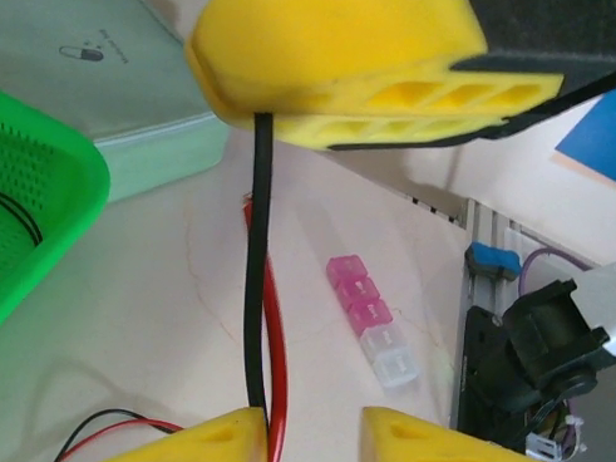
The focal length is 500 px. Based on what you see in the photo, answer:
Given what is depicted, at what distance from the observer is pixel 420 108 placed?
0.088 m

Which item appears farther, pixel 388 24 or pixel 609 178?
pixel 609 178

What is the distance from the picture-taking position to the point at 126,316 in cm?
41.7

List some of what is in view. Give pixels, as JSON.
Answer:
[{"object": "thin black cable", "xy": [260, 264]}, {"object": "thin red cable", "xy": [276, 339]}]

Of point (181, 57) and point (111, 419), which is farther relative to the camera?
point (181, 57)

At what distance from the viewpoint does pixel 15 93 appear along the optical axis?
418mm

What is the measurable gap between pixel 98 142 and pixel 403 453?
40.6 centimetres

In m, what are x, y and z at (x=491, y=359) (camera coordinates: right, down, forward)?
(0.177, 0.124, 0.472)

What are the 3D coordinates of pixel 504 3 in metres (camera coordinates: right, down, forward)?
(0.028, -0.032, 0.070)

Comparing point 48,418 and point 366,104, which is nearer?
point 366,104

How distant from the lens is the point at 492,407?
472 millimetres

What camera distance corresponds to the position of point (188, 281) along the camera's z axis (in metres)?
0.463

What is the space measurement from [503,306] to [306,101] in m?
0.585

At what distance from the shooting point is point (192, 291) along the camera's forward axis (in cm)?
45.7

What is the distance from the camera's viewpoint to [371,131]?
0.330 ft

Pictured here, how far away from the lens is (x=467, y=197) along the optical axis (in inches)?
29.12

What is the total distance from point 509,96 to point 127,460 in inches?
3.47

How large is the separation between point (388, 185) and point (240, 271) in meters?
0.351
